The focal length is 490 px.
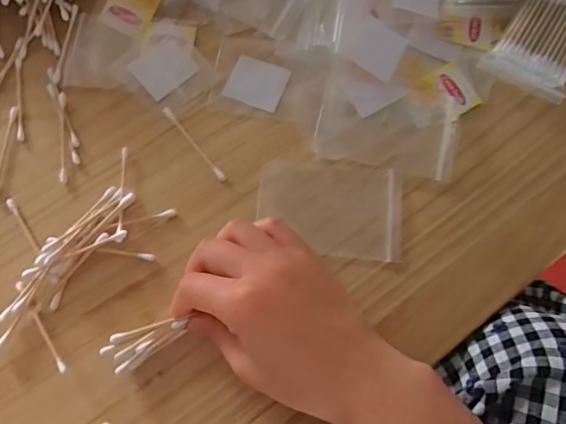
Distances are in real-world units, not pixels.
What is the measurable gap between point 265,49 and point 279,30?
1.9cm

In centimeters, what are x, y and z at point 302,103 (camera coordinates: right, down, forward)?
(1.4, -8.0, 36.1)

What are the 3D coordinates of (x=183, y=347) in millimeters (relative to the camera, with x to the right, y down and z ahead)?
(-62, 84, 301)

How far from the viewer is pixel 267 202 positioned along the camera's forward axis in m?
0.335

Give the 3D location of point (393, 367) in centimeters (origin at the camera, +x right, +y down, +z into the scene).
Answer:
(5.5, 7.8, 24.8)

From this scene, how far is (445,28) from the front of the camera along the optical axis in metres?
0.395

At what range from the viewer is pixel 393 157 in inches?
14.00

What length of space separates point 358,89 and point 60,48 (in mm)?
225

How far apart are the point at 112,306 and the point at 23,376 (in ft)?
0.214

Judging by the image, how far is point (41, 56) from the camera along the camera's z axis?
35.6 cm

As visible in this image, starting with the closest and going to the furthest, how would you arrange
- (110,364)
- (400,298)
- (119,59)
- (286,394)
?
(286,394) → (110,364) → (400,298) → (119,59)

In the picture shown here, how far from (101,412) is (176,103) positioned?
212mm

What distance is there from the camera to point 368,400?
0.237 meters

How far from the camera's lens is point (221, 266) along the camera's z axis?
0.268m

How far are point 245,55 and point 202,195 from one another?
0.388ft

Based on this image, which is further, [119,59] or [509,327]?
[119,59]

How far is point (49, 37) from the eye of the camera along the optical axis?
359 millimetres

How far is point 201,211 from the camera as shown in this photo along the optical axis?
1.087ft

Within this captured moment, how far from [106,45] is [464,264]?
0.303 m

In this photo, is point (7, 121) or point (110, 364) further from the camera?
point (7, 121)

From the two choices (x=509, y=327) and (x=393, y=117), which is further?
(x=393, y=117)

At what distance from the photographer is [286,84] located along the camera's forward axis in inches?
14.42

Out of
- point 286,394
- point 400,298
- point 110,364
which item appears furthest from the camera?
point 400,298
